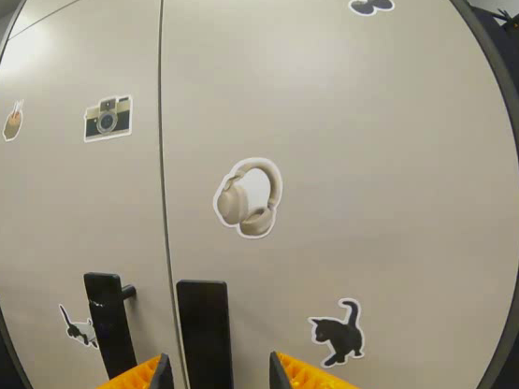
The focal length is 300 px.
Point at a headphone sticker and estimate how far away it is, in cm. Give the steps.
Position in the image: (253, 222)
Endpoints: (216, 189), (278, 203)
Size in the image = √((278 − 216)² + (203 − 189)²) = 64 px
True size ≈ 4.1 cm
Depth = focal length × true size / size in the image = 300 × 4.1 / 64 = 19.2 cm
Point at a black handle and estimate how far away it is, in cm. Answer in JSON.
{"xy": [108, 292], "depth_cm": 18.9}
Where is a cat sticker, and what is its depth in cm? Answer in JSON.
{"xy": [337, 334], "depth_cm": 17.5}
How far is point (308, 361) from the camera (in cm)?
18.2
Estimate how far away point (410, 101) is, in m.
0.150
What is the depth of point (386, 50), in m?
0.152
